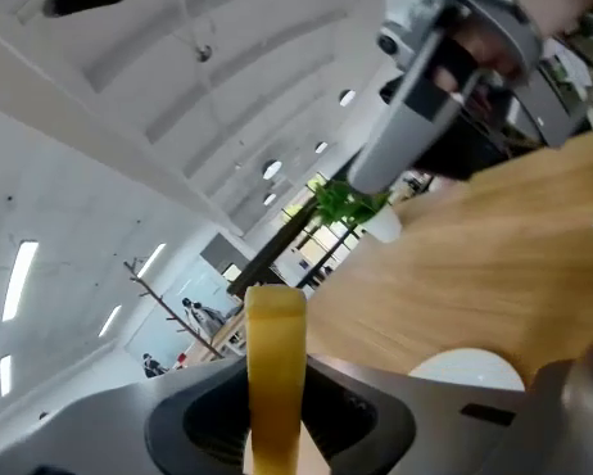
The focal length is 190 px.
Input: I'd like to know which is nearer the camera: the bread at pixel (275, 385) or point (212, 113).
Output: bread at pixel (275, 385)
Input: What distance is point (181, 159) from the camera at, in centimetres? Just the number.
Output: 368.5
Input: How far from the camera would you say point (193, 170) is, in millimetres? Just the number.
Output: 4218
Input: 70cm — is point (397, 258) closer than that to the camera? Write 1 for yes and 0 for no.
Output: 1
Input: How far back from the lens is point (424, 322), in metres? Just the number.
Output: 0.258
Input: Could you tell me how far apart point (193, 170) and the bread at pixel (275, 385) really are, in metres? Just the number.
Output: 5.121
